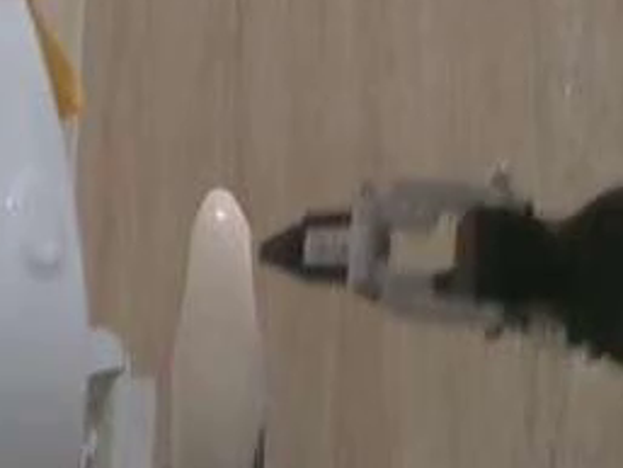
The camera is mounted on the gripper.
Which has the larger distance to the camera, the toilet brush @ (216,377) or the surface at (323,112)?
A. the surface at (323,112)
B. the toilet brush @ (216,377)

A

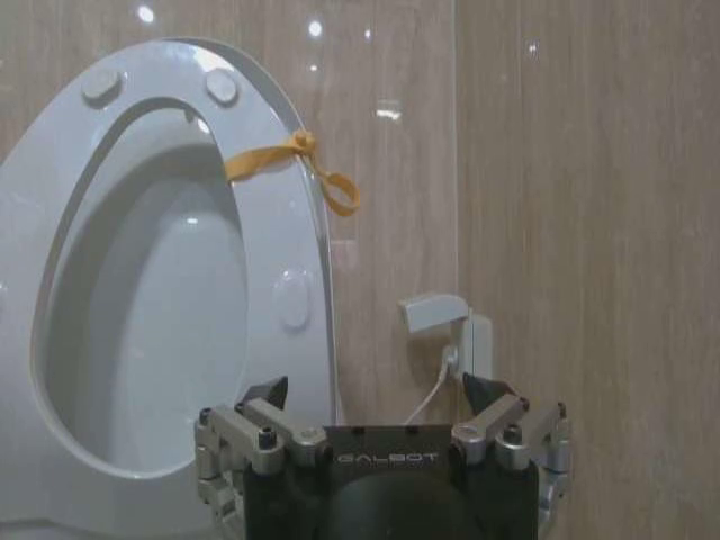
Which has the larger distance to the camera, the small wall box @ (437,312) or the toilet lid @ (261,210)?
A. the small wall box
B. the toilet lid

A

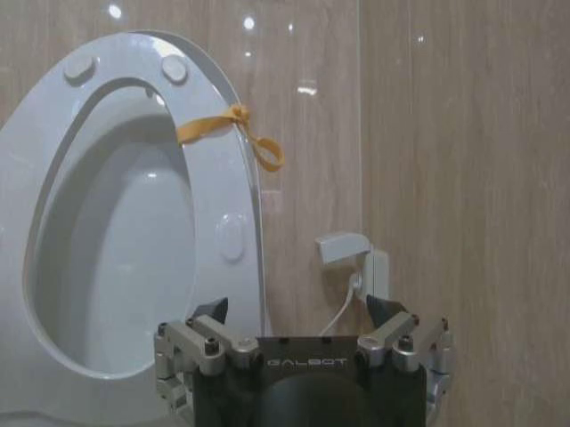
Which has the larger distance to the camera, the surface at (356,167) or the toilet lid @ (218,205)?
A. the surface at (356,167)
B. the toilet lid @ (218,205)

A

